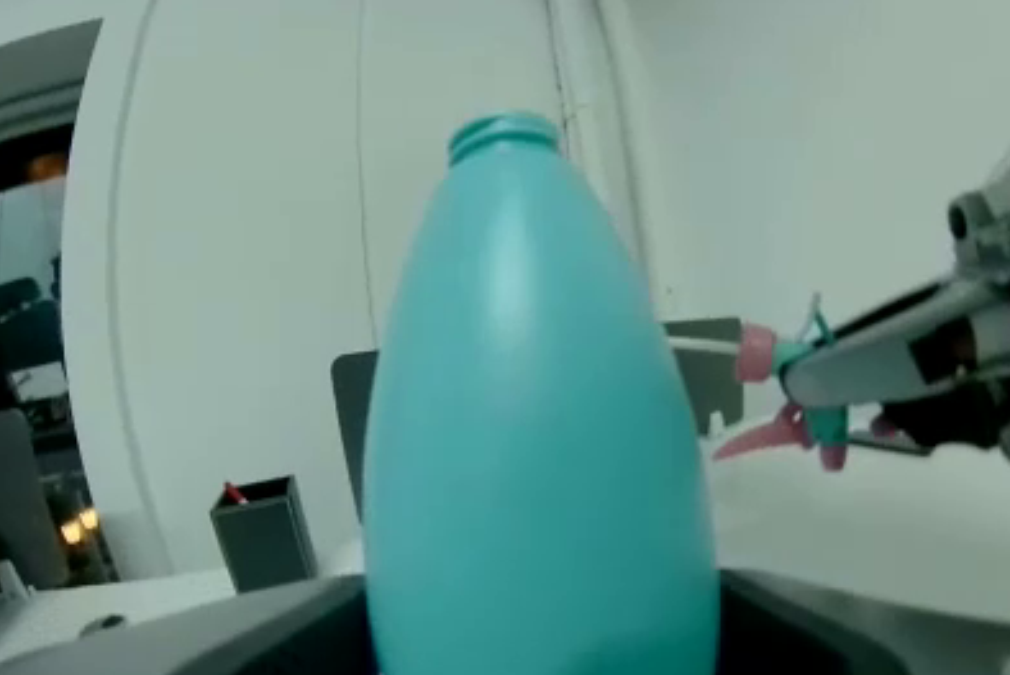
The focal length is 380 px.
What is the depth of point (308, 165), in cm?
61.2
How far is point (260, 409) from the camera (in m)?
0.599
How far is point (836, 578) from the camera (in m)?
0.288
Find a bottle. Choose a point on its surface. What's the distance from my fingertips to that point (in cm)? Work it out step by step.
Where the fingertips would meet: pixel (557, 560), depth ~ 11.0 cm
Bottle: pixel (539, 532), depth ~ 5.1 cm
Forward = object depth - fingertip depth = 5.1 - 11.0 = -5.9 cm
Right of the fingertips ~ -0.7 cm
Down from the fingertips ~ -3.3 cm
Total distance = sqrt(forward**2 + right**2 + down**2) = sqrt((-5.9)**2 + (-0.7)**2 + (-3.3)**2) = 6.8 cm
